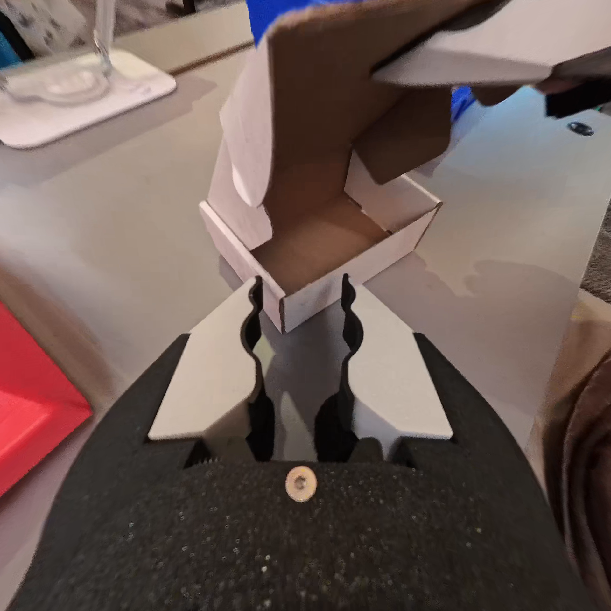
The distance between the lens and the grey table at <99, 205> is 25.9 centimetres.
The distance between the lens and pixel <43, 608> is 3.8 centimetres.
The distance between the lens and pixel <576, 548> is 18.7 centimetres.
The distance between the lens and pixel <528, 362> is 20.1 centimetres.
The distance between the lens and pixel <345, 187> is 26.4 centimetres.
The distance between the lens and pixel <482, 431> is 6.3 centimetres.
